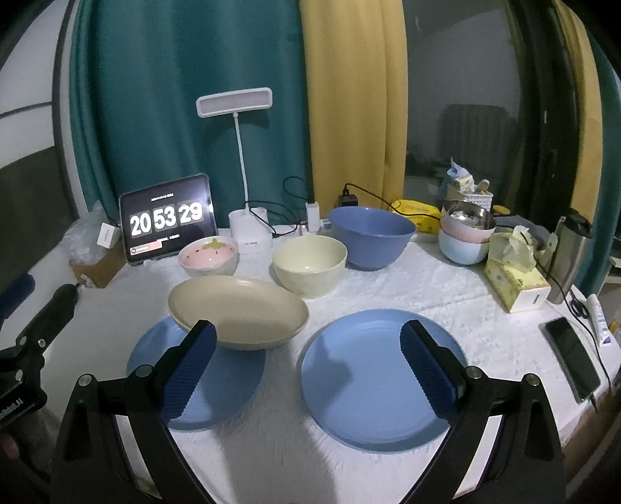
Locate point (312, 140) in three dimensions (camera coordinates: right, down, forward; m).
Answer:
(0.010, -0.246, 0.485)

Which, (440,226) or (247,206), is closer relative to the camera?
(440,226)

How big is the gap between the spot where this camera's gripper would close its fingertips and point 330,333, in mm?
167

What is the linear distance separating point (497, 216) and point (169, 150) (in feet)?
2.76

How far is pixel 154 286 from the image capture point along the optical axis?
1.343 ft

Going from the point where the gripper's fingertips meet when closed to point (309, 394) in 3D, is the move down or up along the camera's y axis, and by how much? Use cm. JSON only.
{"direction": "down", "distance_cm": 11.0}

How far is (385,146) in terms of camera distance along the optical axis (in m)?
0.48

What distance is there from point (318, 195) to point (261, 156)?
0.16 metres

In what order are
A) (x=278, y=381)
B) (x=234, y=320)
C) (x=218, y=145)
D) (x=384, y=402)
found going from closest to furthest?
(x=384, y=402) → (x=278, y=381) → (x=234, y=320) → (x=218, y=145)

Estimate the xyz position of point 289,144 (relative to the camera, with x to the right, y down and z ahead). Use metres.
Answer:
(-0.043, -0.256, 0.524)

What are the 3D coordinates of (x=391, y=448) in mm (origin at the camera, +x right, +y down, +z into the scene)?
(76, 177, 152)

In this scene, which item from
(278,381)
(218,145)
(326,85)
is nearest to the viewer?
(278,381)

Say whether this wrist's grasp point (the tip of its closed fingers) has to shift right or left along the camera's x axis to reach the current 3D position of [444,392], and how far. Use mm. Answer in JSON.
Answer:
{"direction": "right", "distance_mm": 46}

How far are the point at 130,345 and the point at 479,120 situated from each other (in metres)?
1.34

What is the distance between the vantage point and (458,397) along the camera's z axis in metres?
0.06

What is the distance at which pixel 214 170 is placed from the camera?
52.7 centimetres

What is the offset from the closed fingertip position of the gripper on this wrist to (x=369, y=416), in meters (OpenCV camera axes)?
(0.062, 0.130, 0.066)

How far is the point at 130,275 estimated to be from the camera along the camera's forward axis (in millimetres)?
444

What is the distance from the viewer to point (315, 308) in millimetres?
357

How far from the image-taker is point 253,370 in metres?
0.25

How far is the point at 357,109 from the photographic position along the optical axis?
0.43 m

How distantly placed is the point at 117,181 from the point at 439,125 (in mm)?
1110

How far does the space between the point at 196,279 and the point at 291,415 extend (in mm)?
241

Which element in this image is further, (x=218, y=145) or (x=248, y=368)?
(x=218, y=145)

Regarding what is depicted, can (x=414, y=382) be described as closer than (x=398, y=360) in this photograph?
Yes

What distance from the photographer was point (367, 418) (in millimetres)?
193

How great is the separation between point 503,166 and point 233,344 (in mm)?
1388
